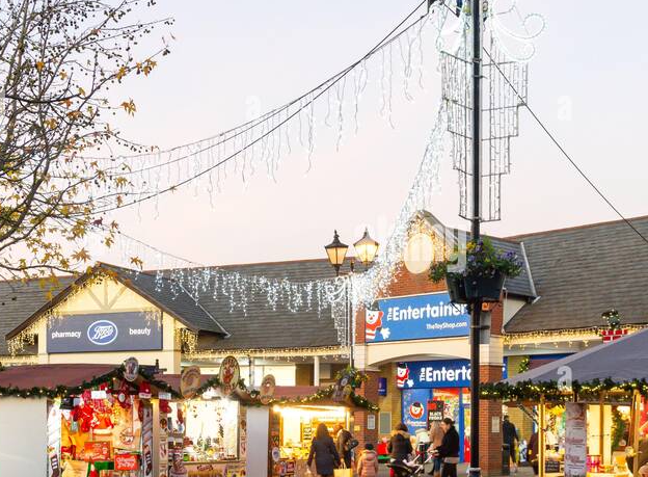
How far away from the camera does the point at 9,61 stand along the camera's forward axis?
1681cm

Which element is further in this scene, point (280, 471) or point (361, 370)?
point (361, 370)

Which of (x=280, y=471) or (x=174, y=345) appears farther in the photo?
(x=174, y=345)

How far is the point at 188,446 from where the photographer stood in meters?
20.4

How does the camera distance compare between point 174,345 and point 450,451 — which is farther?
point 174,345

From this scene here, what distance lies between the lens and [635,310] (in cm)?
2457

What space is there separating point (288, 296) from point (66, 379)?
649 inches

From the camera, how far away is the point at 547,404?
1473 centimetres

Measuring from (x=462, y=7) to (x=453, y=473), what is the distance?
40.1 ft

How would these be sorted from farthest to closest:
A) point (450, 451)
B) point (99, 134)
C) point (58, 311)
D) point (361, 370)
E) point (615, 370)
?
1. point (58, 311)
2. point (361, 370)
3. point (450, 451)
4. point (99, 134)
5. point (615, 370)

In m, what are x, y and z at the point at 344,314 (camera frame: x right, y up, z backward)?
(0.64, -2.35, -31.09)

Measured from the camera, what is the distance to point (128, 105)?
1716 cm

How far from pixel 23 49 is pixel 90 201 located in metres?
2.61

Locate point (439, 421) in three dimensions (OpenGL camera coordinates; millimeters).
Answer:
(2628, -4151, -22541)

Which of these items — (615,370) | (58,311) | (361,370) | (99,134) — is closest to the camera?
(615,370)

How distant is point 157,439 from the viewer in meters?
19.6

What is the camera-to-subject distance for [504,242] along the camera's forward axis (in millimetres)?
30397

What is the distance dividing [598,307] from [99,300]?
1721 cm

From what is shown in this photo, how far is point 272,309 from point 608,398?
790 inches

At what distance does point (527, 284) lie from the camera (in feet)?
93.2

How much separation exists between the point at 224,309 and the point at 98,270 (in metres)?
16.4

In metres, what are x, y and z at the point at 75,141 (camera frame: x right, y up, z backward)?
(-3.95, 1.53, -16.60)

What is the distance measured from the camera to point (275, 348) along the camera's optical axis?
31.8 metres
